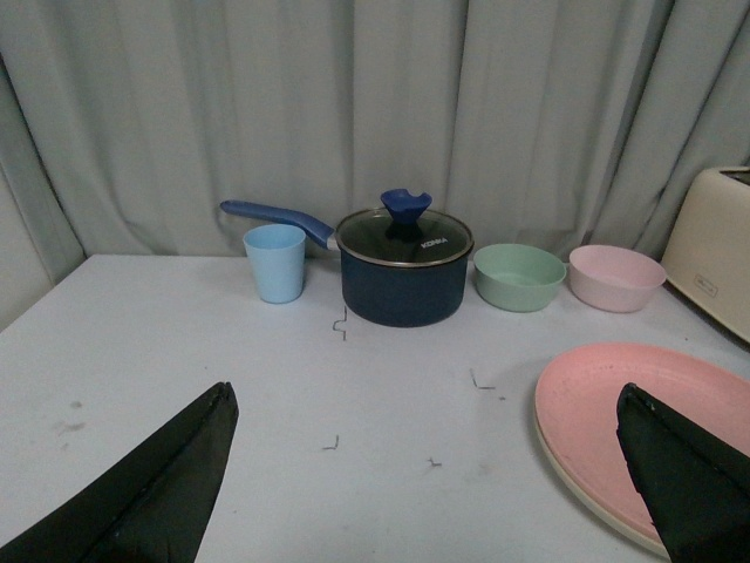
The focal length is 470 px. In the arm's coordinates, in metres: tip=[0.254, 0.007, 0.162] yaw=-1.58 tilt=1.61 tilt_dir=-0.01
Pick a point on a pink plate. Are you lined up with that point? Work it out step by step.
Pink plate: pixel (579, 387)
Going straight down, the gripper lands: below the picture
Gap right in the picture ≈ 0.206 m
Gap up in the picture ≈ 0.287 m
Picture right, in the arm's axes = (cos(yaw), sin(yaw)) = (cos(-1.58), sin(-1.58)) = (-0.009, -1.000)
Picture up, in the arm's axes = (-sin(yaw), cos(yaw)) = (1.000, -0.009)
Move = gap right × picture right + gap up × picture up = 0.206 × (-0.009, -1.000) + 0.287 × (1.000, -0.009) = (0.285, -0.209) m
New position = tip + move = (0.254, 0.007) + (0.285, -0.209) = (0.539, -0.202) m
Distance to move = √(0.285² + (-0.209)²) = 0.353 m
Lined up (within 0.02 m)? 0.353 ≥ 0.02, so no
